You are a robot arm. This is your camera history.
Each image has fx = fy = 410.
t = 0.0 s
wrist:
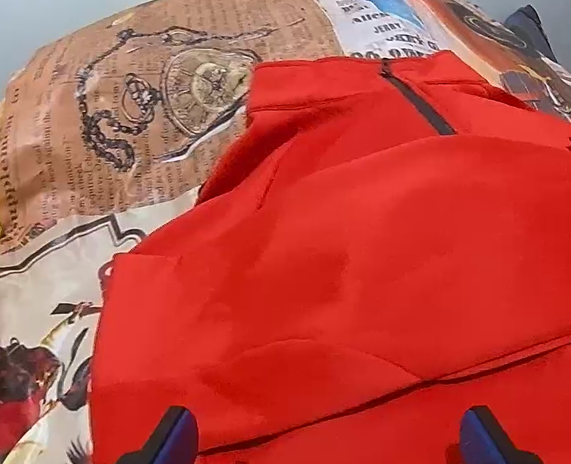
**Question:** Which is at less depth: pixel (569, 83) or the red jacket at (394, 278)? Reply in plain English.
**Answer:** Comparing how far pixel (569, 83) and the red jacket at (394, 278) are from the camera, the nearer is the red jacket at (394, 278).

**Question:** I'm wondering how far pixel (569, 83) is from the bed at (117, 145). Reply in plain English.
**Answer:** In the real scene, the bed at (117, 145) and pixel (569, 83) are separated by 55.9 centimeters, point to point.

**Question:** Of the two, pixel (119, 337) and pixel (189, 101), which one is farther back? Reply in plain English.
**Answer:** Given pixel (119, 337) and pixel (189, 101), the farther one from the lens is pixel (189, 101).

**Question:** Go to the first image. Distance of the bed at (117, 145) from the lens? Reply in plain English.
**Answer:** The depth of the bed at (117, 145) is 39.5 centimeters.

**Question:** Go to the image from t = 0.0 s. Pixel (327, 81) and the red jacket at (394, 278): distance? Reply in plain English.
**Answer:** The actual distance between pixel (327, 81) and the red jacket at (394, 278) is close to 21.5 centimeters.

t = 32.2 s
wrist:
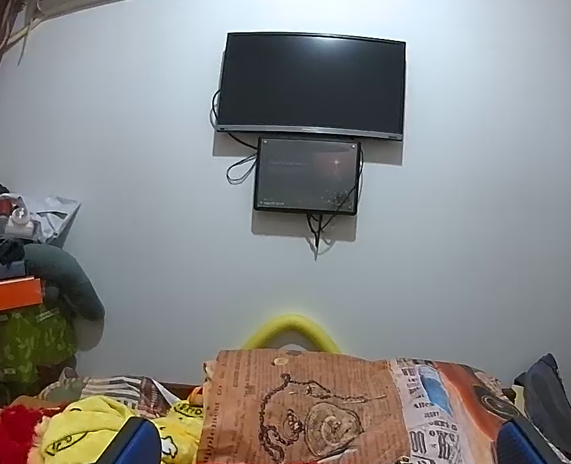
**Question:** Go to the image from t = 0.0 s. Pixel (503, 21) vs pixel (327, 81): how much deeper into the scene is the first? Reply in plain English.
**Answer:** How much farther pixel (503, 21) is than pixel (327, 81) from the camera: 90.1 centimeters.

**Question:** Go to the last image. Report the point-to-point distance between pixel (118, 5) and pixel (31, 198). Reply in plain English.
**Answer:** In the real scene, pixel (118, 5) and pixel (31, 198) are separated by 99.1 centimeters, point to point.

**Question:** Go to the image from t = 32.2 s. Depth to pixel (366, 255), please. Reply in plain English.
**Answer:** The z-distance from the camera to pixel (366, 255) is 159.9 centimeters.

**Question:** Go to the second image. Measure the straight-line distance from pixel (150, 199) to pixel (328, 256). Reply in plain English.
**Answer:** A straight line from pixel (150, 199) to pixel (328, 256) would be 78.3 centimeters long.

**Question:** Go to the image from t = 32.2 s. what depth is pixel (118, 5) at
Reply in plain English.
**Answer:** The distance from the camera to pixel (118, 5) comes out to 163.0 centimeters.

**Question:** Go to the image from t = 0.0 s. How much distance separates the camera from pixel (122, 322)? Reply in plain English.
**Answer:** The range from the camera to pixel (122, 322) is 26.4 centimeters.

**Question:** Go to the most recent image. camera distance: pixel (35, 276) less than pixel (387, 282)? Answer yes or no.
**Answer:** yes

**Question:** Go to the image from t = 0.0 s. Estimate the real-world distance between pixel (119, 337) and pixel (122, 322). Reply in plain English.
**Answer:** In the real scene, pixel (119, 337) and pixel (122, 322) are separated by 1.5 centimeters, point to point.

